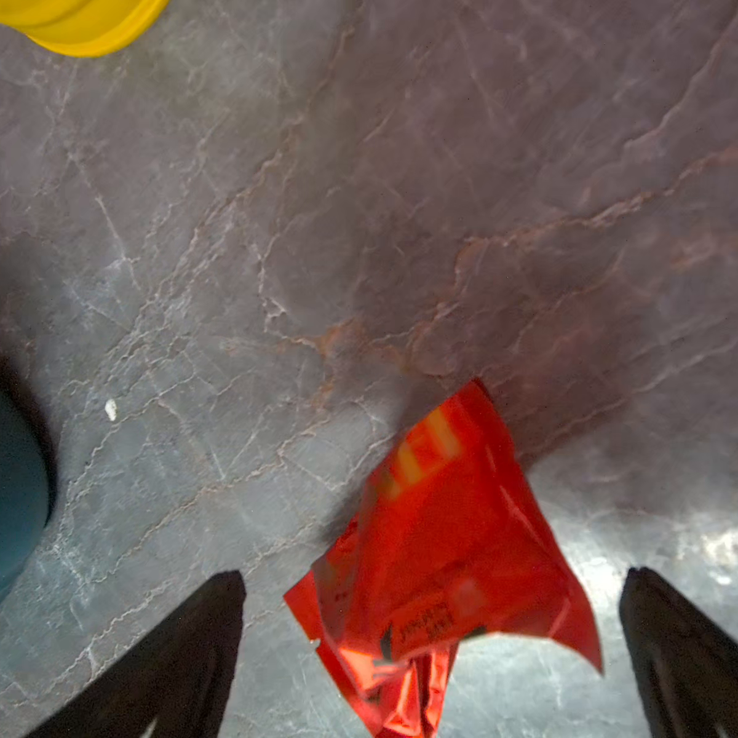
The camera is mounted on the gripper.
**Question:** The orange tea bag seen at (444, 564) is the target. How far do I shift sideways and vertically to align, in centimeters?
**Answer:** right 0.3 cm, up 1.4 cm

